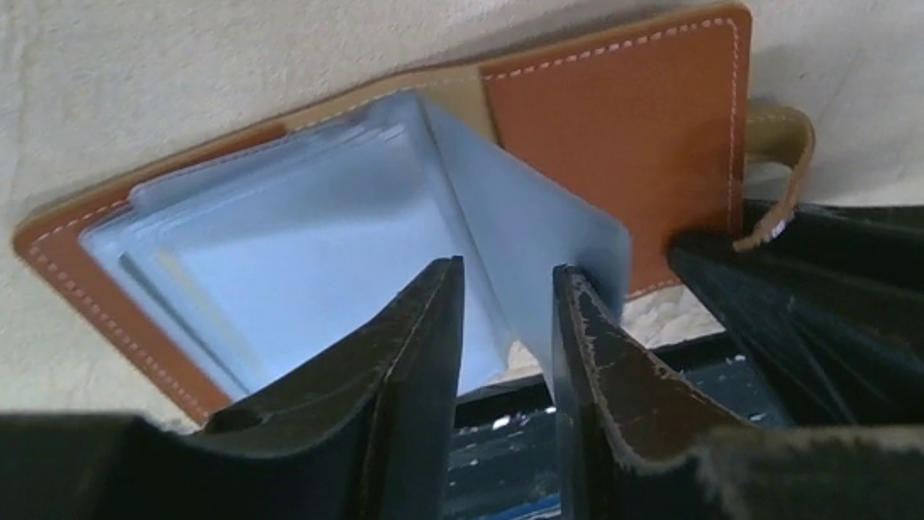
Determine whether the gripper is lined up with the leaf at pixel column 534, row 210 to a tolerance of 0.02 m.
yes
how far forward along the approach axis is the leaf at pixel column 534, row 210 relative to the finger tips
Approx. 0.022 m.
